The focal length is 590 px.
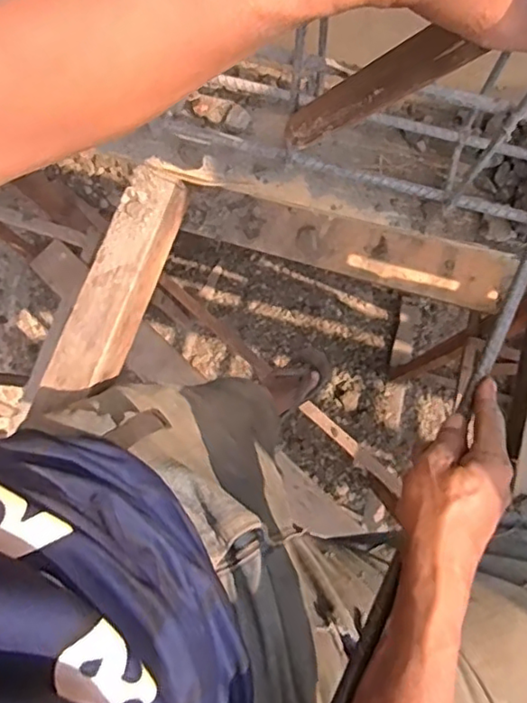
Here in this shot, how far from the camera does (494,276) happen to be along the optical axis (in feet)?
5.262

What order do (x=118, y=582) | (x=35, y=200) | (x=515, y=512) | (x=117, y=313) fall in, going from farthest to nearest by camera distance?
(x=35, y=200)
(x=117, y=313)
(x=515, y=512)
(x=118, y=582)

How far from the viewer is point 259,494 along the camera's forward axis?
58.9 centimetres

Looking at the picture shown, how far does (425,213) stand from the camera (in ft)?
2.006

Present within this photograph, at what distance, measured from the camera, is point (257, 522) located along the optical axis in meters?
0.505

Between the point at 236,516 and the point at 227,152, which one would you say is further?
the point at 227,152

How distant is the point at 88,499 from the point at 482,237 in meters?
0.449

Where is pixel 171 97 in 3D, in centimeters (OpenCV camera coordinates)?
(-4.7, -12.9, 28.5)

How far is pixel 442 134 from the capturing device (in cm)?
58.2

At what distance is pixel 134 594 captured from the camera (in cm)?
37.5

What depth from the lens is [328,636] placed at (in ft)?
1.628

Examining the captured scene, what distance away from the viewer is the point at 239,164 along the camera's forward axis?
0.639m

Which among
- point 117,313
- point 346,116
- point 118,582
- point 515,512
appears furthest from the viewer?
point 117,313

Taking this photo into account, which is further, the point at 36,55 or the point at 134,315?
the point at 134,315

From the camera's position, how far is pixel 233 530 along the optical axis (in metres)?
0.496

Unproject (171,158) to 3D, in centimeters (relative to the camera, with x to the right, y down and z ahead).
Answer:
(-10.4, -22.2, 65.3)

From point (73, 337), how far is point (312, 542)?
31.6cm

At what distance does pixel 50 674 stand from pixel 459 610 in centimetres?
22.9

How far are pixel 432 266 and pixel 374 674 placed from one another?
140.4 centimetres

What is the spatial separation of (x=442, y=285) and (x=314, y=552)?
1263mm

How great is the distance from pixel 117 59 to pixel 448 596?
1.162ft

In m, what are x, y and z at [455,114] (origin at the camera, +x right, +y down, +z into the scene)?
(0.214, -0.265, 0.613)

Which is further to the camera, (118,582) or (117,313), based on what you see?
(117,313)
